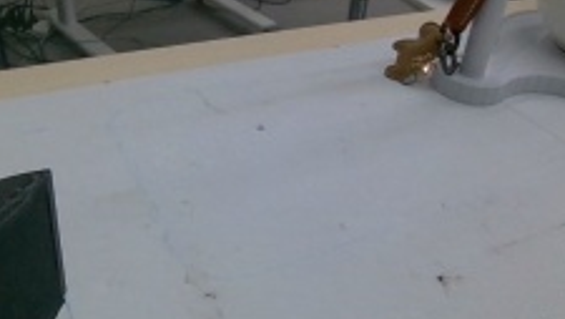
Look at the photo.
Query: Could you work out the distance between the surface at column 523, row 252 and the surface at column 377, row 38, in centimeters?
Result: 26.4 centimeters.
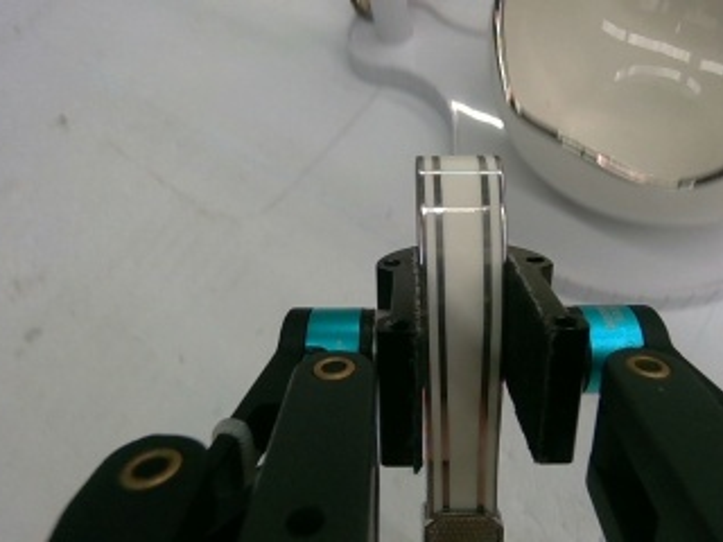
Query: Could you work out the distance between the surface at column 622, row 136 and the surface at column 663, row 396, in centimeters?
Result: 18.3 centimeters.
